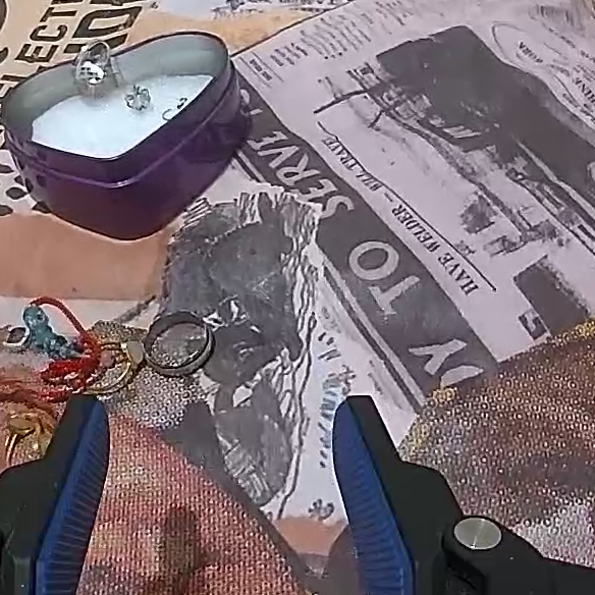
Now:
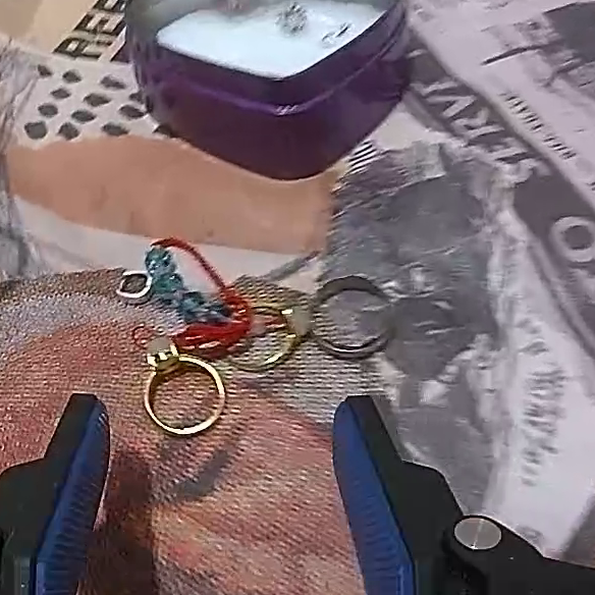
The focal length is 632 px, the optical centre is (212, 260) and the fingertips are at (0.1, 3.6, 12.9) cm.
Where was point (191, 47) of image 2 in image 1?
[52, 135]
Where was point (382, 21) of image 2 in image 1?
[206, 93]
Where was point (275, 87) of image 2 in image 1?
[111, 165]
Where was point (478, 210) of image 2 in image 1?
[288, 246]
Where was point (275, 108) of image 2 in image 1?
[114, 182]
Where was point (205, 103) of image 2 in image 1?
[62, 183]
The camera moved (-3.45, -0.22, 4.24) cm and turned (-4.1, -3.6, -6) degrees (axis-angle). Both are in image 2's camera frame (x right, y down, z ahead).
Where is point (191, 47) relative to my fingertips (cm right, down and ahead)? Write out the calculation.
Match in image 1: (52, 135)
Lens distortion: small
With the camera's turn undone = (52, 135) rotated by (4.1, 3.6, 6) degrees = (107, 75)
Parallax in x = 107 - 191 = -84 px
Pixels from centre = 107 - 212 = -105 px
Depth = (focal length · move right - pixels from centre · move ahead) / parallax = (632 · (-3.45) - (-105) · 4.24) / (-84) = (-2180.4 - (-445.2)) / (-84) = -1735.2 / (-84) = 20.7 cm
Right of the camera ≈ -0.7 cm
Down from the camera ≈ -7.3 cm
From the fingertips = (right, down, depth) - fingertips = (-0.7, -7.3, 20.7) - (0.1, 3.6, 12.9) = (-0.8, -10.9, 7.8) cm
Between the fingers? no
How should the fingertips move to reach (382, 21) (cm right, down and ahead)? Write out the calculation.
Match in image 1: (206, 93)
Lens distortion: too large to triangulate
Depth by eye ≈ 18.0 cm
Right of the camera ≈ 5.2 cm
Down from the camera ≈ -7.4 cm
From the fingertips = (right, down, depth) - fingertips = (5.2, -7.4, 18.0) - (0.1, 3.6, 12.9) = (5.1, -11.0, 5.1) cm
Between the fingers? no
